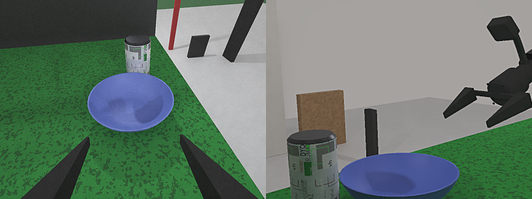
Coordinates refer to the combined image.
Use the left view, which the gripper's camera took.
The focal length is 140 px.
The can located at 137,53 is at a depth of 0.349 meters.
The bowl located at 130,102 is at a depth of 0.363 meters.
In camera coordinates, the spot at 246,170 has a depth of 0.940 meters.
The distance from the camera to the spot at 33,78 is 0.462 meters.
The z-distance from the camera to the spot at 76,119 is 0.334 meters.
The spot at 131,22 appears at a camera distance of 0.687 meters.
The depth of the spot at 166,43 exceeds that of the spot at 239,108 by 1.120 meters.
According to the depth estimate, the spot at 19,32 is 0.653 meters from the camera.
